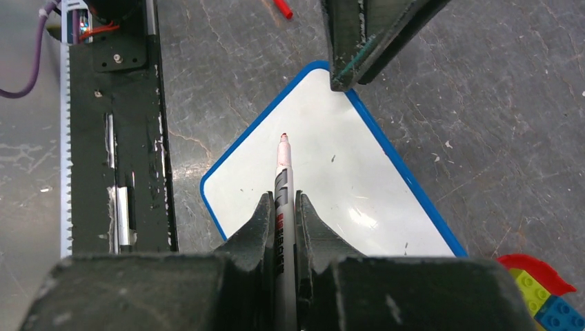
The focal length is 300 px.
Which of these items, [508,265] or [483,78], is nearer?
[508,265]

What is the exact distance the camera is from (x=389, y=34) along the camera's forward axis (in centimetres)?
17.0

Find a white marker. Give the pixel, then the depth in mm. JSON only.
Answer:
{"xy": [283, 181], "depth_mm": 155}

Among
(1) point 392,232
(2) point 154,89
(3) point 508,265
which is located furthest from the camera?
(2) point 154,89

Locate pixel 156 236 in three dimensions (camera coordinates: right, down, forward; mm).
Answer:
(-159, 83, 351)

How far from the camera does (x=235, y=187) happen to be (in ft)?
0.990

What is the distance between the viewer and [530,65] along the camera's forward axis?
0.403 m

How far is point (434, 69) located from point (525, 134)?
141mm

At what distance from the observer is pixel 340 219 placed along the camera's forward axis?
0.792 feet

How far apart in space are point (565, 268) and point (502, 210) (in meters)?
0.092

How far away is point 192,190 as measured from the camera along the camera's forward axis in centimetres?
36.3

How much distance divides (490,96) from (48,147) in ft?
1.881

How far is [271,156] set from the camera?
26.9cm

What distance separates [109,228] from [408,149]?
37.6 centimetres

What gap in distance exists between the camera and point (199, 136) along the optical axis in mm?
378

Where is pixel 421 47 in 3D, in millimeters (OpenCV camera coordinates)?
(179, -163, 407)

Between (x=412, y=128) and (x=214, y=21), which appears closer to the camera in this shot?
(x=412, y=128)

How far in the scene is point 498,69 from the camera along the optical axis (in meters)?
0.401
